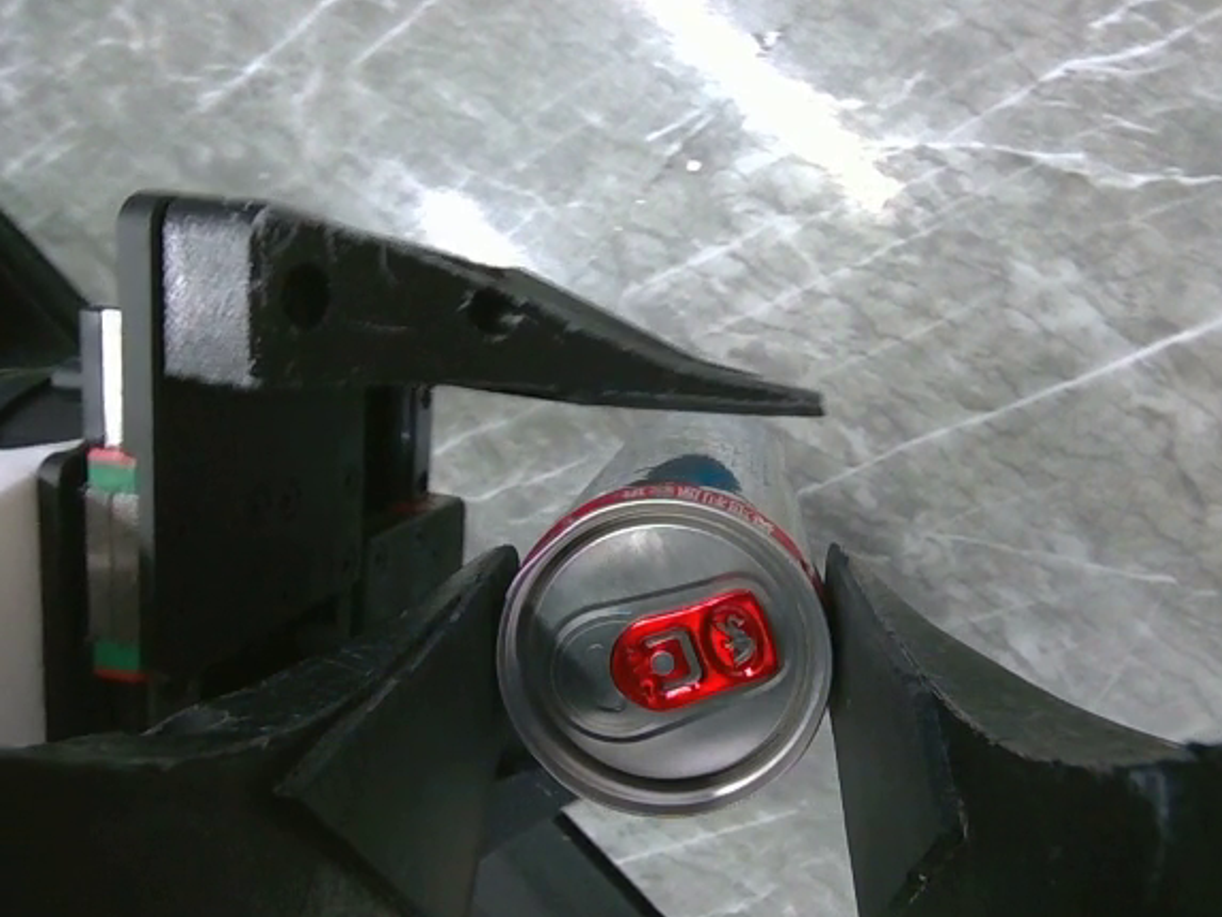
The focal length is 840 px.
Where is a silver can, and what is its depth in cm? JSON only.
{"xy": [666, 660], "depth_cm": 12.1}
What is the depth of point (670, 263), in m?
0.347
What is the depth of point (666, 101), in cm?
33.9
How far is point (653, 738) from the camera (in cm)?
12.4
